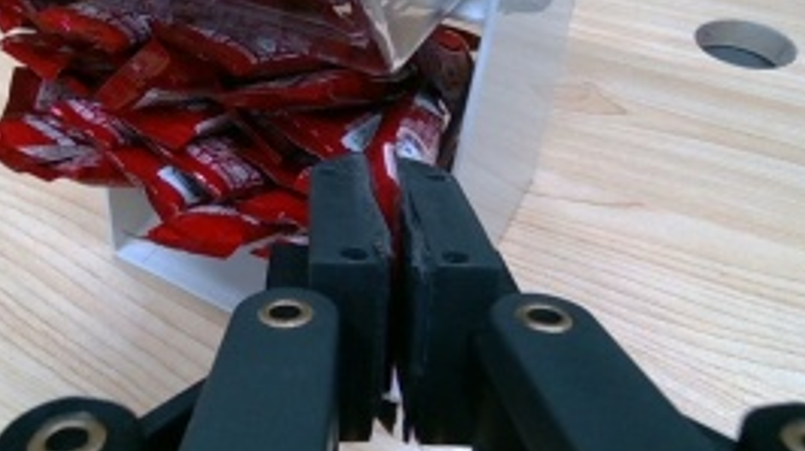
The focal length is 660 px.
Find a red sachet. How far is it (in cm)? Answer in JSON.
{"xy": [210, 228], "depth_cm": 15.6}
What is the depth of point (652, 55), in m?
0.354
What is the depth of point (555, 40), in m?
0.227
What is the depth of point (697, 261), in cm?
25.5
